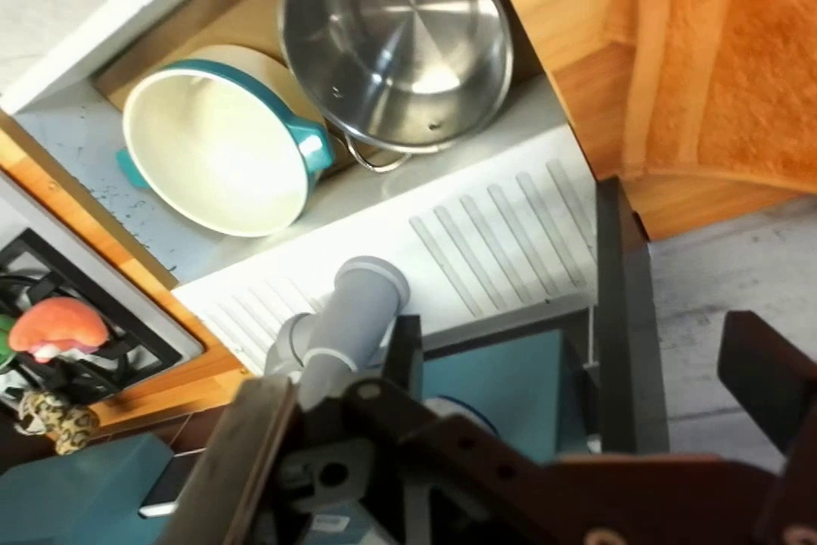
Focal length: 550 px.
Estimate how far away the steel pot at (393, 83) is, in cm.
32.5
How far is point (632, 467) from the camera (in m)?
0.091
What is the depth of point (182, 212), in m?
0.405
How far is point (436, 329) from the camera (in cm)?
39.5
